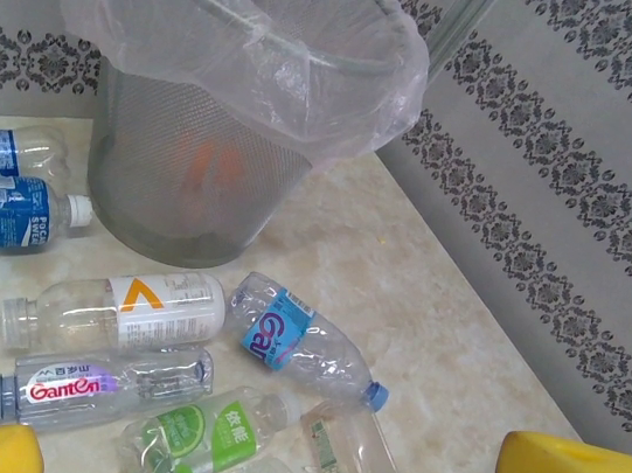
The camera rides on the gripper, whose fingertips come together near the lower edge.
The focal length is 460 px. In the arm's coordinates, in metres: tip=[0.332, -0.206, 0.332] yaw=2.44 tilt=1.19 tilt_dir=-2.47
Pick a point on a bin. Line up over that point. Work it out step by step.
Bin: pixel (193, 175)
Going straight down, the gripper lands: below the image
Gap right in the image ≈ 0.010 m
Gap up in the image ≈ 0.294 m
Image right, in the arm's axes = (cos(yaw), sin(yaw)) = (cos(2.44), sin(2.44)) = (-0.764, 0.645)
Image up, in the arm's axes = (-sin(yaw), cos(yaw)) = (-0.645, -0.764)
Move = gap right × image right + gap up × image up = 0.010 × (-0.764, 0.645) + 0.294 × (-0.645, -0.764) = (-0.197, -0.218) m
New position = tip + move = (0.332, -0.206) + (-0.197, -0.218) = (0.135, -0.424) m
Distance to move = √((-0.197)² + (-0.218)²) = 0.294 m
Lined up already (within 0.02 m)? 0.294 ≥ 0.02, so no
